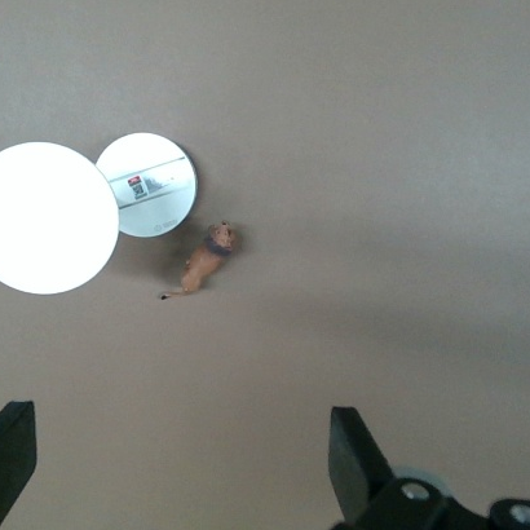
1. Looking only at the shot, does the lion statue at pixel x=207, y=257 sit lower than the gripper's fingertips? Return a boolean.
False
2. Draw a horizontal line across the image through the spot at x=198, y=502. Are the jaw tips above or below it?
Above
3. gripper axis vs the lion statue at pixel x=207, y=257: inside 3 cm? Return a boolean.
True
